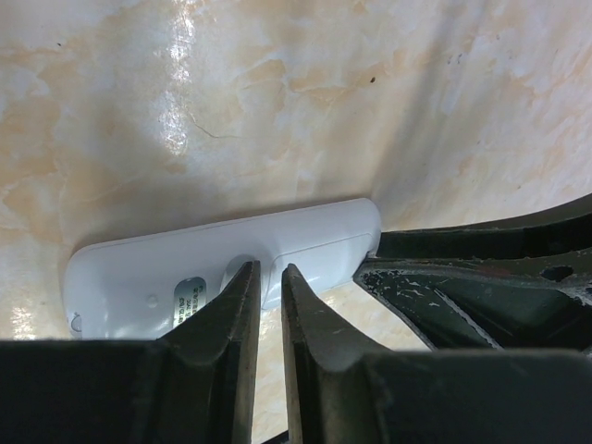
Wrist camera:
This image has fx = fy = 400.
Find how much deeper the surface at column 294, row 240 is than the surface at column 234, row 376 in this image. Approx. 9.0 cm.
Check whether the distance from the camera to the surface at column 104, row 272 is below 6.3 cm. Return a boolean. False
What is the depth separation between the surface at column 555, row 289 and the surface at column 335, row 131, the farther of the two? Approx. 2.4 cm.
I'd like to know which is nearer the camera: the surface at column 396, row 400 or the surface at column 214, row 154. The surface at column 396, row 400.
How much distance lies between the surface at column 294, row 240 and the surface at column 214, row 154, point to point? Approx. 4.8 cm.
How far is the surface at column 234, row 376 away from the surface at column 396, row 400? Approx. 4.5 cm.
Kindly provide the distance between the surface at column 555, row 289 and the surface at column 335, row 131. Approx. 9.9 cm.
